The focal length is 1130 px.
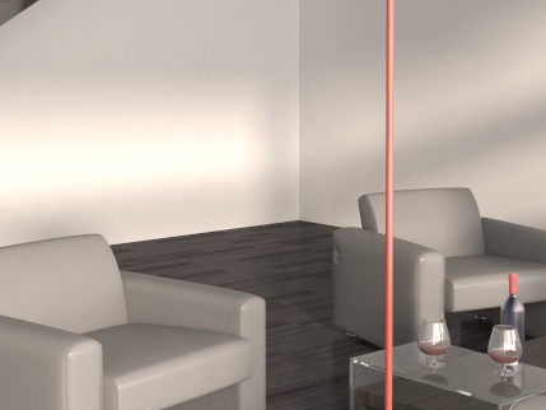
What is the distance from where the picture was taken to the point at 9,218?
314 inches

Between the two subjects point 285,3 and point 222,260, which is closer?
point 222,260

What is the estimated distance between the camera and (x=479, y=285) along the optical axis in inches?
202

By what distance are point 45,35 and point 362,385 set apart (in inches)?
186

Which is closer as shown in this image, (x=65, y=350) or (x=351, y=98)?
(x=65, y=350)

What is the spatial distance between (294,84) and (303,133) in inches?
16.5

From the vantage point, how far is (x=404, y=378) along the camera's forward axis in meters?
4.15

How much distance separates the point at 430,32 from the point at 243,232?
219 cm

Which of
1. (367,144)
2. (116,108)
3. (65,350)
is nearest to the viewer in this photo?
(65,350)

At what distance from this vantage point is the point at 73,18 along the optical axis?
8.12m

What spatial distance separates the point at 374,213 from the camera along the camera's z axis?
5.70 meters

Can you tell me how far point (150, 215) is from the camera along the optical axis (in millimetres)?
8739

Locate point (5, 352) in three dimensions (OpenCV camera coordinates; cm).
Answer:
(-85, 46, 371)

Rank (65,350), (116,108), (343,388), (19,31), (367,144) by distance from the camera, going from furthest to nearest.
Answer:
1. (367,144)
2. (116,108)
3. (19,31)
4. (343,388)
5. (65,350)

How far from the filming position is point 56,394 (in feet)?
11.7

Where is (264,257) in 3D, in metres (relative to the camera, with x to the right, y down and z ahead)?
(-0.06, 0.36, 7.96)

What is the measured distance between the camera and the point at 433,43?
8.35 meters

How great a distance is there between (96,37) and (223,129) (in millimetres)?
1373

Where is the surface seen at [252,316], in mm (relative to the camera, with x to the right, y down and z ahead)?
(-72, 402, 4175)

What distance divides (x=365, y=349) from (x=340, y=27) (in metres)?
4.17

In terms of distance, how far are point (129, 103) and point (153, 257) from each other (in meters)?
1.26

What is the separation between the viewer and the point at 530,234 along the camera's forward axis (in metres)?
5.60

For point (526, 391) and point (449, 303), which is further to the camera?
point (449, 303)
